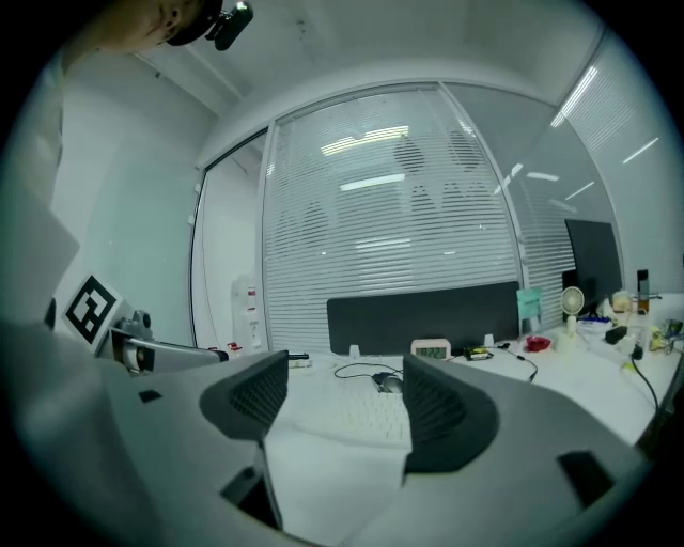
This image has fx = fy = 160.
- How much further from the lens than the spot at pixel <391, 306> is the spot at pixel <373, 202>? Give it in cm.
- 12.0 cm.
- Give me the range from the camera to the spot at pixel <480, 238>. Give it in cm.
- 56.9 cm.
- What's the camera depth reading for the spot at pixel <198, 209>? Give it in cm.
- 116.9 cm.
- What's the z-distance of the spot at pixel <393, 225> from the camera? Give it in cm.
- 67.7 cm.
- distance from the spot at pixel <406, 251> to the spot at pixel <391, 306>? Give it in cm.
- 24.1 cm.
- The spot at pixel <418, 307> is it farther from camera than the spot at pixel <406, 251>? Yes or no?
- No.
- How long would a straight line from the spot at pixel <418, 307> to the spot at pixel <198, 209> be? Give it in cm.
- 192.4 cm.
